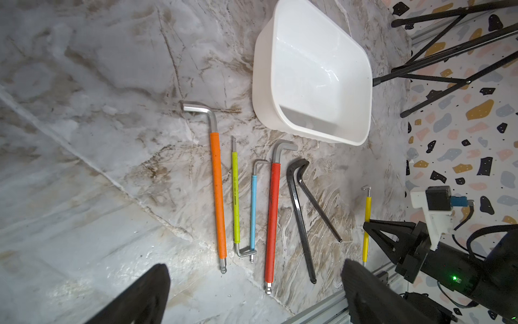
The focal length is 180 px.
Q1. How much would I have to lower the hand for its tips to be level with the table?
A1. 15.4 cm

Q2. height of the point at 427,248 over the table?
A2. 14.7 cm

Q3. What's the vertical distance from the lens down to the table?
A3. 23.1 cm

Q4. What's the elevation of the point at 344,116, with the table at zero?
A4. 1.9 cm

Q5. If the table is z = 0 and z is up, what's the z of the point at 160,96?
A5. 0.0 cm

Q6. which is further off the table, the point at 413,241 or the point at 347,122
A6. The point at 413,241

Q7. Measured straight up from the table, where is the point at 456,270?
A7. 17.8 cm

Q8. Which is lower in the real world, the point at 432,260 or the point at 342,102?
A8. The point at 342,102

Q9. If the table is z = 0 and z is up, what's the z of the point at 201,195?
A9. 0.0 cm

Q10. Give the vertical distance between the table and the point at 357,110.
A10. 4.3 cm

